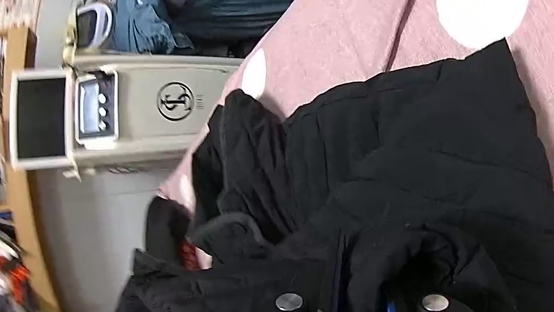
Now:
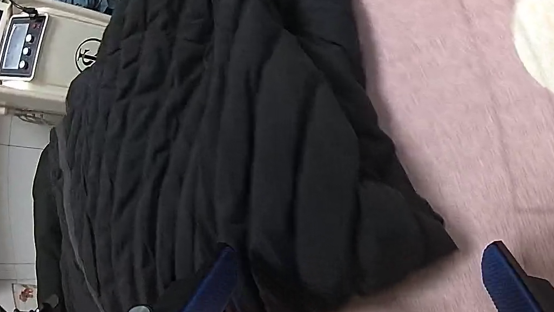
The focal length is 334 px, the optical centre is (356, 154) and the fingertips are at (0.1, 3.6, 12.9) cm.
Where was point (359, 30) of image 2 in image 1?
[548, 153]
